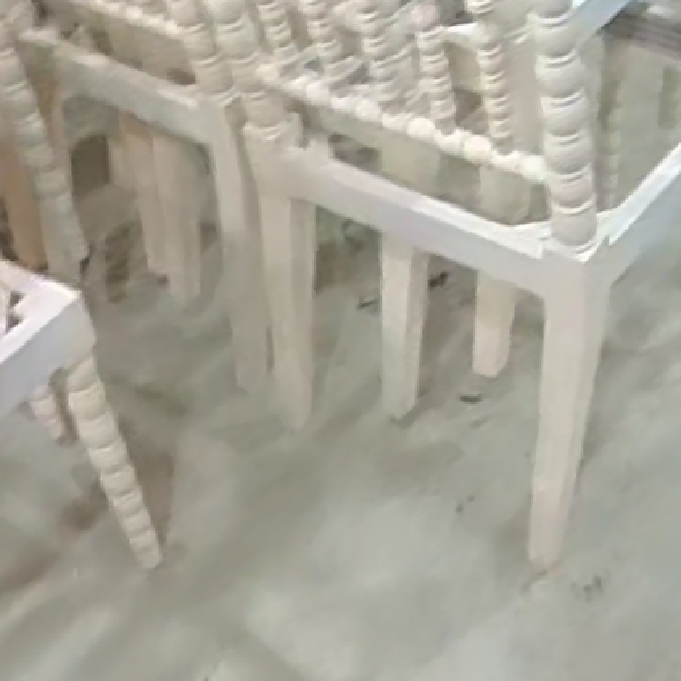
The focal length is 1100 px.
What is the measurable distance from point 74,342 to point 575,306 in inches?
18.61

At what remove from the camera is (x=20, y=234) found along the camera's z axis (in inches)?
67.25

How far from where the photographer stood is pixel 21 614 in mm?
1332

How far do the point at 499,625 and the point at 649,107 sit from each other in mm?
735

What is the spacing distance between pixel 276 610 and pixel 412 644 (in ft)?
0.54

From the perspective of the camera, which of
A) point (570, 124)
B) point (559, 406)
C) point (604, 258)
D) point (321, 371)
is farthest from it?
point (321, 371)

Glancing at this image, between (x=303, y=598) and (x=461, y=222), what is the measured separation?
477 mm

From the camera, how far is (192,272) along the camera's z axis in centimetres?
153.2

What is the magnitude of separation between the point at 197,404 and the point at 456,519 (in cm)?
36.9

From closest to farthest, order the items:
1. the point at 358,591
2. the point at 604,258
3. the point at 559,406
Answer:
the point at 604,258 → the point at 559,406 → the point at 358,591

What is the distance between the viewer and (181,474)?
143.1 centimetres

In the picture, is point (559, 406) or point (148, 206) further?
point (148, 206)

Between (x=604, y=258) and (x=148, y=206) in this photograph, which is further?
(x=148, y=206)

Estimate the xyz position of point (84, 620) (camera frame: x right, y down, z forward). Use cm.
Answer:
(-28.6, 31.3, 129.9)

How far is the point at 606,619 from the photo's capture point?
3.971 feet

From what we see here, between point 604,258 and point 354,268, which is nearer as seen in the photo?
point 604,258

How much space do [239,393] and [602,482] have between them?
47.5 cm

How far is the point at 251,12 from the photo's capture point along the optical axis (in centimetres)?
102.4

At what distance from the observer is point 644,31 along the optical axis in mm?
1295

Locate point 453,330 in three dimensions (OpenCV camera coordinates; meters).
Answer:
(0.164, -0.014, 1.597)

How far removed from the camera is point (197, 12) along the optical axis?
3.574 ft

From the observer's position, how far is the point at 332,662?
3.986 feet

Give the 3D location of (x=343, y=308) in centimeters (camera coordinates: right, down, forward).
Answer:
(0.5, -4.8, 162.3)
